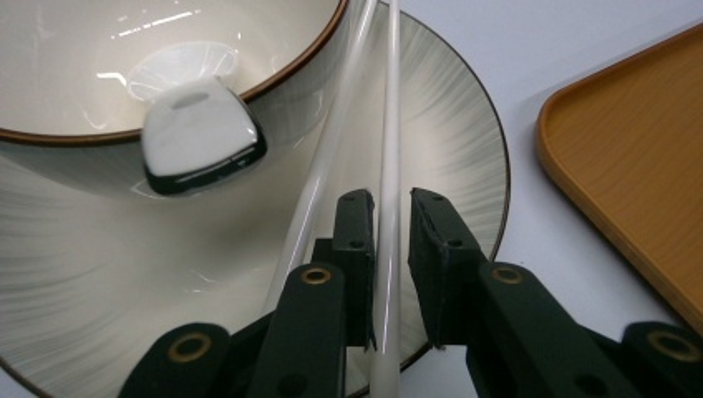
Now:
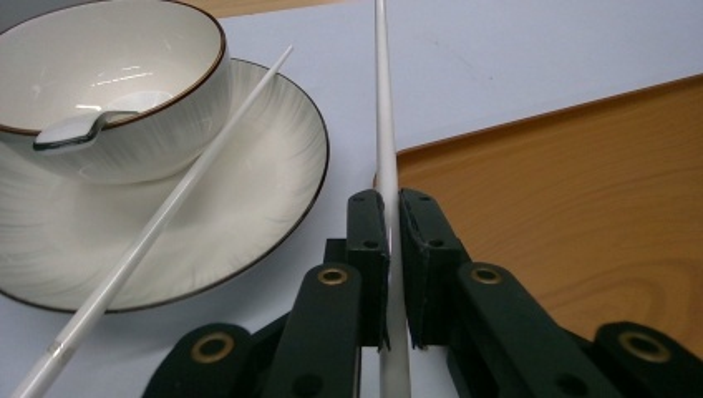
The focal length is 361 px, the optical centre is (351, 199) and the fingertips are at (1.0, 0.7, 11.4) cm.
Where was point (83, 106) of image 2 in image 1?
[104, 75]
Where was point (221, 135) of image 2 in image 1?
[337, 105]
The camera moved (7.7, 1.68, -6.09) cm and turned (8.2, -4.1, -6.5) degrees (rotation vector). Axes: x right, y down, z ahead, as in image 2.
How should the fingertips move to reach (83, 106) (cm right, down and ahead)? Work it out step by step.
Match in image 1: (104, 75)
Lens distortion: small
Corrected for the turn = (104, 75) rotated by (-8.2, 4.1, 6.5) degrees = (161, 111)
Parallax in x = 161 - 83 = 78 px
Pixels from centre = 161 - 351 = -190 px
Depth = (focal length * move right - pixels from centre * move ahead) / parallax = (361 * 7.7 - (-190) * (-6.09)) / 78 = (2779.7 - 1157.1) / 78 = 1622.6 / 78 = 20.8 cm
Right of the camera ~ -15.6 cm
Down from the camera ~ -5.4 cm
Offset = (right, down, depth) - fingertips = (-15.6, -5.4, 20.8) - (1.0, 0.7, 11.4) = (-16.6, -6.1, 9.4) cm
Between the fingers? no
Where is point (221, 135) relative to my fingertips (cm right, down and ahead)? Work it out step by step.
Match in image 1: (337, 105)
Lens distortion: small
Corrected for the turn = (337, 105) rotated by (-8.2, 4.1, 6.5) degrees = (370, 159)
Parallax in x = 370 - 221 = 149 px
Pixels from centre = 370 - 351 = 19 px
Depth = (focal length * move right - pixels from centre * move ahead) / parallax = (361 * 7.7 - 19 * (-6.09)) / 149 = (2779.7 - (-115.71)) / 149 = 2895.41 / 149 = 19.4 cm
Right of the camera = (x - centre x) * depth / focal length = (221 - 351) * 19.4 / 361 = -7.0 cm
Down from the camera = (y - centre y) * depth / focal length = (135 - 199) * 19.4 / 361 = -3.4 cm
Offset = (right, down, depth) - fingertips = (-7.0, -3.4, 19.4) - (1.0, 0.7, 11.4) = (-8.0, -4.1, 8.0) cm
Between the fingers? no
